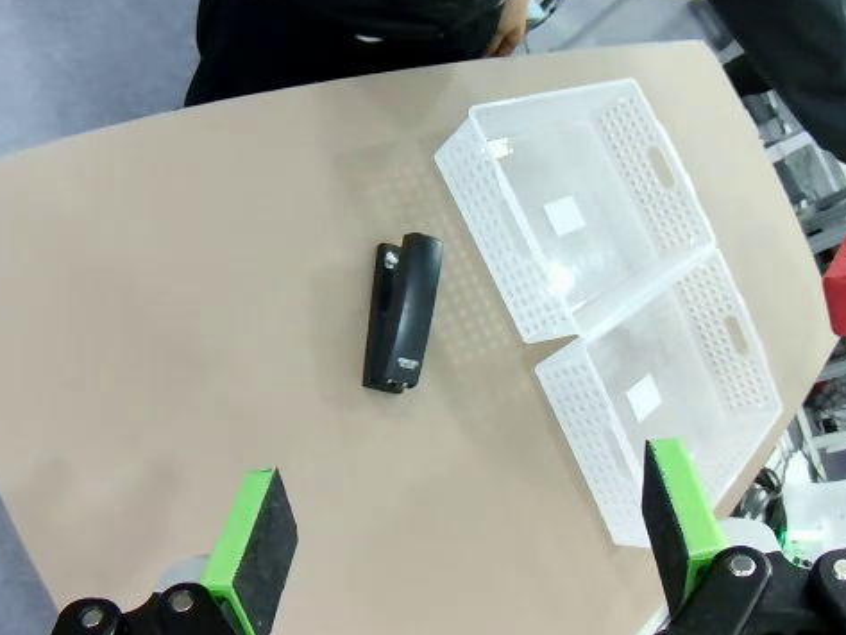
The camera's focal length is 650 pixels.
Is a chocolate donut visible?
no
Find a stapler. Give the pixel, then the depth in centimetres. Answer "None" if you can't see it.
(x=401, y=310), 46.2 centimetres
